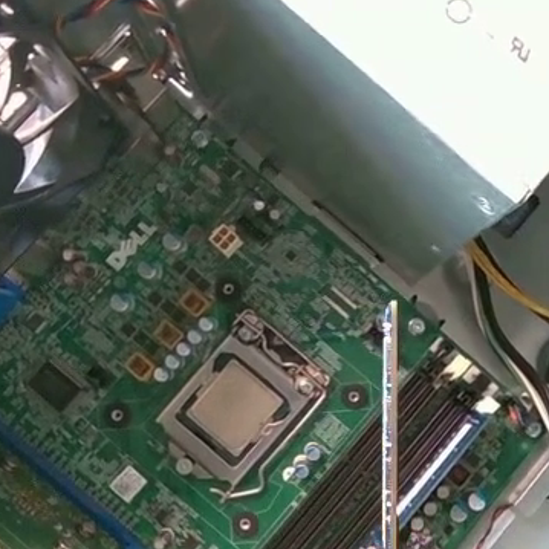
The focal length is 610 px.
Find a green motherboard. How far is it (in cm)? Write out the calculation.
Location: (191, 305)
Opposite edges: (17, 305), (282, 530)
Apparent size = √((282 − 17)² + (530 − 305)²) = 348 px
True size ≈ 15.6 cm
Distance = focal length × true size / apparent size = 610 × 15.6 / 348 = 27.3 cm
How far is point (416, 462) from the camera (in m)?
0.26
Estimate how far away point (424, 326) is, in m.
0.28
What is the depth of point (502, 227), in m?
0.30
